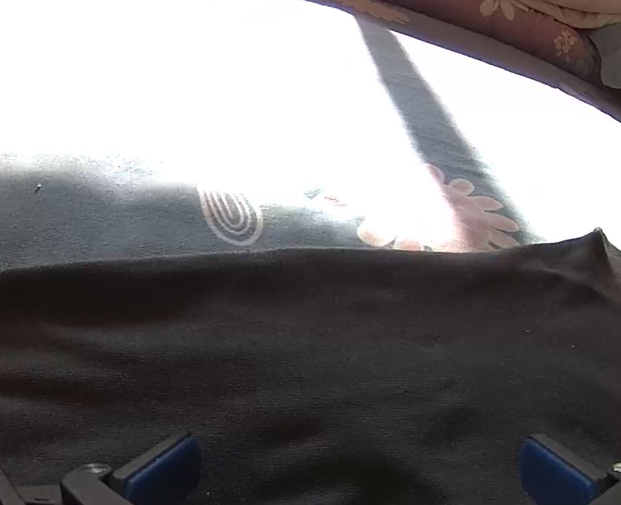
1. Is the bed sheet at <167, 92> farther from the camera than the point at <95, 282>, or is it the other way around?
bed sheet at <167, 92>
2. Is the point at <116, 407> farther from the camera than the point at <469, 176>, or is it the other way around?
point at <469, 176>
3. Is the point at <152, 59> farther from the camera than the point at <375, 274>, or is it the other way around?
point at <152, 59>
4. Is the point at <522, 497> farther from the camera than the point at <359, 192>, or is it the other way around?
point at <359, 192>
